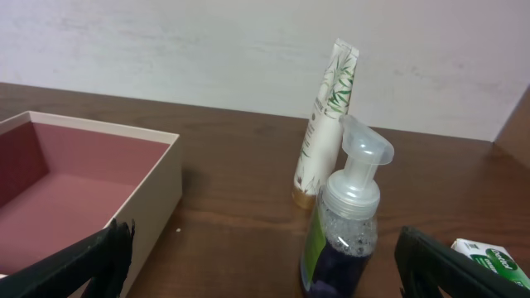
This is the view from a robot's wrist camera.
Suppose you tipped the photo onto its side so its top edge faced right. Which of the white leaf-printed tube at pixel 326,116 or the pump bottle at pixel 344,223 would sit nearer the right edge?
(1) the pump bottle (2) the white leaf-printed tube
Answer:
(2) the white leaf-printed tube
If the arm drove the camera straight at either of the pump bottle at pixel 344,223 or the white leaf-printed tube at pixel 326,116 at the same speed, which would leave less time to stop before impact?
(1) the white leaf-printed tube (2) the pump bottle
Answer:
(2) the pump bottle
